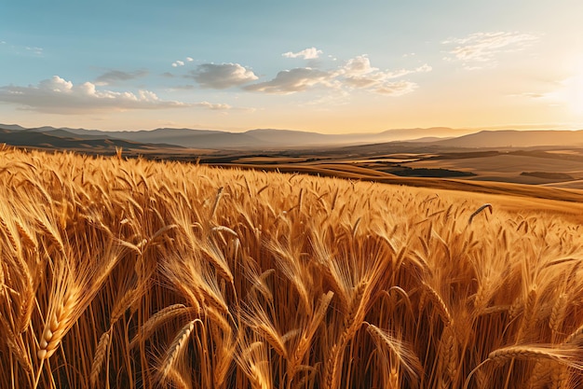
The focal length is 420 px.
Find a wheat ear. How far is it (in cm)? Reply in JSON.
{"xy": [176, 348], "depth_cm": 47.6}
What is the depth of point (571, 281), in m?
0.65
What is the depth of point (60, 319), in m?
0.50
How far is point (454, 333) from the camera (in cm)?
59.5
